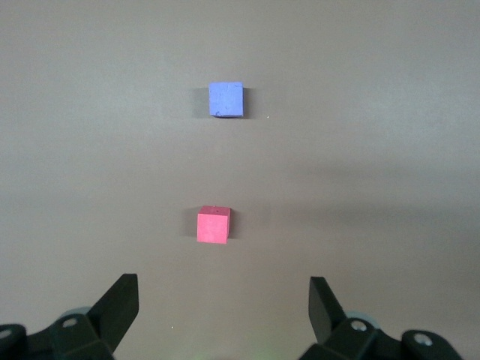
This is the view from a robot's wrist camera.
Sliding the pinkish-red block @ [214, 217] over to the purple cube @ [226, 94] would move it in the image in this vertical direction: up.
Looking at the pinkish-red block @ [214, 217], you'd find the gripper off to the right in this shot.
